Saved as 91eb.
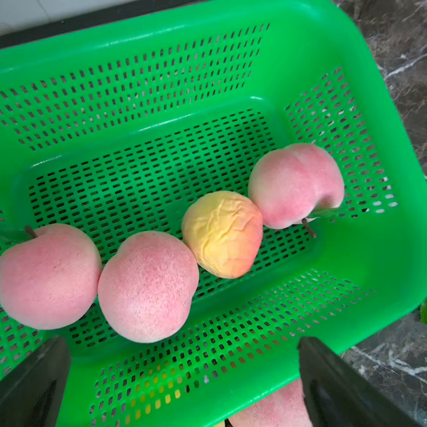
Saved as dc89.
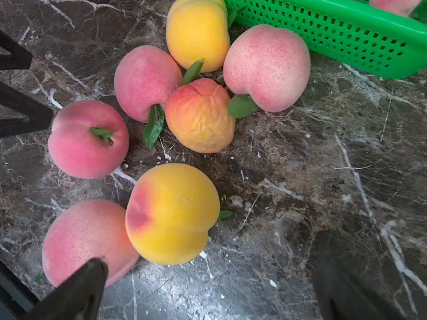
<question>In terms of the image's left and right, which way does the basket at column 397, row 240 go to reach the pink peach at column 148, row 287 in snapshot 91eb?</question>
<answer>left</answer>
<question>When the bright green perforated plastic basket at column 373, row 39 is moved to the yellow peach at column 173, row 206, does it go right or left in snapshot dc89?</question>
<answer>left</answer>
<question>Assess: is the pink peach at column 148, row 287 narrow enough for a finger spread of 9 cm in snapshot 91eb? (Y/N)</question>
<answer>Y</answer>
